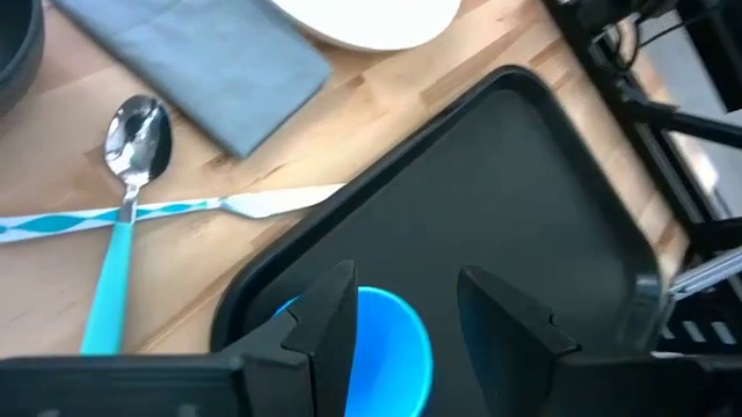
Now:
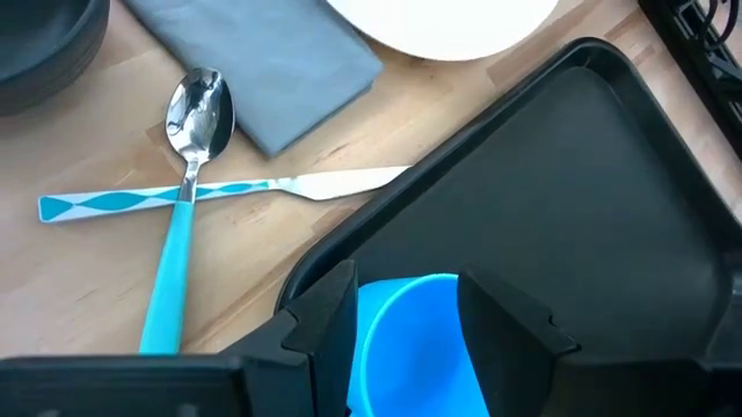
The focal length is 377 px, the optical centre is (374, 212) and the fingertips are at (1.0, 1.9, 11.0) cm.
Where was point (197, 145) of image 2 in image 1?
[137, 168]
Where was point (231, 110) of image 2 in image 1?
[172, 134]
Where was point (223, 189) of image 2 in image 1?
[162, 209]
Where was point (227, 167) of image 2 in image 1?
[167, 188]
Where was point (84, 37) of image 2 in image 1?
[25, 66]
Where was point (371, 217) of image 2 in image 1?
[307, 232]
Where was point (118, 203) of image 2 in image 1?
[56, 225]
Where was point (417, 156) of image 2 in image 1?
[353, 174]
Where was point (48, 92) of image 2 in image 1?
out of view
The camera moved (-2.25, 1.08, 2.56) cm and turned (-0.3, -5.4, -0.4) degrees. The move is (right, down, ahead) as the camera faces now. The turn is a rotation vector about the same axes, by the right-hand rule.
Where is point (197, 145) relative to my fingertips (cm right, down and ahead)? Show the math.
In image 1: (137, 168)
Lens distortion: small
With the camera's turn undone = (137, 168) rotated by (0.3, 5.4, 0.4) degrees = (184, 167)
Shift in y = 167 − 145 = 22 px
Pixels from centre = 167 − 212 = -45 px
Depth = (focal length × move down − pixels from centre × move ahead) ÷ shift = (377 × 1.08 − (-45) × 2.56) ÷ 22 = (407.16 − (-115.2)) ÷ 22 = 522.36 ÷ 22 = 23.7 cm
Right of the camera = (x − centre x) × depth ÷ focal length = (197 − 374) × 23.7 ÷ 377 = -11.1 cm
Down from the camera = (y − centre y) × depth ÷ focal length = (145 − 212) × 23.7 ÷ 377 = -4.2 cm
Offset = (right, down, depth) − fingertips = (-11.1, -4.2, 23.7) − (1.0, 1.9, 11.0) = (-12.1, -6.1, 12.7) cm
Would the fingertips close on that exact spot? no
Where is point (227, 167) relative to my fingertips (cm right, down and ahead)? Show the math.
In image 1: (167, 188)
Lens distortion: small
With the camera's turn undone = (167, 188) rotated by (0.3, 5.4, 0.4) degrees = (211, 186)
Shift in y = 186 − 167 = 19 px
Pixels from centre = 186 − 212 = -26 px
Depth = (focal length × move down − pixels from centre × move ahead) ÷ shift = (377 × 1.08 − (-26) × 2.56) ÷ 19 = (407.16 − (-66.56)) ÷ 19 = 473.72 ÷ 19 = 24.9 cm
Right of the camera = (x − centre x) × depth ÷ focal length = (227 − 374) × 24.9 ÷ 377 = -9.7 cm
Down from the camera = (y − centre y) × depth ÷ focal length = (167 − 212) × 24.9 ÷ 377 = -3.0 cm
Offset = (right, down, depth) − fingertips = (-9.7, -3.0, 24.9) − (1.0, 1.9, 11.0) = (-10.7, -4.9, 13.9) cm
Would the fingertips close on that exact spot? no
